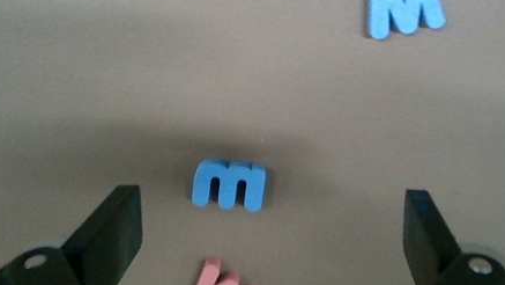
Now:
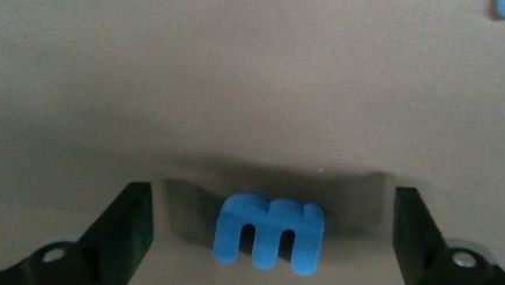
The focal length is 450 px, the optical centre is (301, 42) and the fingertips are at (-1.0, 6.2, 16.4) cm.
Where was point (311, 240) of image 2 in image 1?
[257, 186]
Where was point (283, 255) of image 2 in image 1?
[239, 198]
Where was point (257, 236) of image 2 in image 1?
[221, 186]
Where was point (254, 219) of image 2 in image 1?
[219, 173]
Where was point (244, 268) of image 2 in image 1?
[213, 209]
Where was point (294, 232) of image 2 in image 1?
[245, 181]
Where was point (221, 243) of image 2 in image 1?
[197, 192]
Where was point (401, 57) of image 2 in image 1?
[310, 63]
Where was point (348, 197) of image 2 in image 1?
[280, 156]
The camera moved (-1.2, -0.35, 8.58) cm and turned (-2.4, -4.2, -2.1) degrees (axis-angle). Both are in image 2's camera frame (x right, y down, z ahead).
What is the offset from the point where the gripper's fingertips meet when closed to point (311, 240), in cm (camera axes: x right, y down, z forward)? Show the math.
Same point in image 1: (257, 186)
Lens distortion: small
Corrected for the turn = (257, 186) rotated by (2.4, 4.2, 2.1) degrees = (286, 164)
Disparity in y = 164 - 240 = -76 px
Pixels from centre = 164 - 42 = 122 px
Depth = (focal length * move down - pixels from centre * move ahead) / disparity = (450 * (-0.35) - 122 * 8.58) / (-76) = (-157.5 - 1046.76) / (-76) = -1204.26 / (-76) = 15.8 cm
Right of the camera = (x - centre x) * depth / focal length = (311 - 301) * 15.8 / 450 = 0.4 cm
Down from the camera = (y - centre y) * depth / focal length = (240 - 42) * 15.8 / 450 = 7.0 cm
From the fingertips = (right, down, depth) - fingertips = (0.4, 7.0, 15.8) - (-1.0, 6.2, 16.4) = (1.4, 0.8, -0.6) cm
Would the fingertips close on that exact spot? yes
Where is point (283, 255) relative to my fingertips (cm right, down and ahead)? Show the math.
Same point in image 1: (239, 198)
Lens distortion: small
Corrected for the turn = (239, 198) rotated by (2.4, 4.2, 2.1) degrees = (268, 174)
Disparity in y = 174 - 255 = -81 px
Pixels from centre = 174 - 42 = 132 px
Depth = (focal length * move down - pixels from centre * move ahead) / disparity = (450 * (-0.35) - 132 * 8.58) / (-81) = (-157.5 - 1132.56) / (-81) = -1290.06 / (-81) = 15.9 cm
Right of the camera = (x - centre x) * depth / focal length = (283 - 301) * 15.9 / 450 = -0.6 cm
Down from the camera = (y - centre y) * depth / focal length = (255 - 42) * 15.9 / 450 = 7.5 cm
From the fingertips = (right, down, depth) - fingertips = (-0.6, 7.5, 15.9) - (-1.0, 6.2, 16.4) = (0.4, 1.3, -0.5) cm
Would the fingertips close on that exact spot? maybe
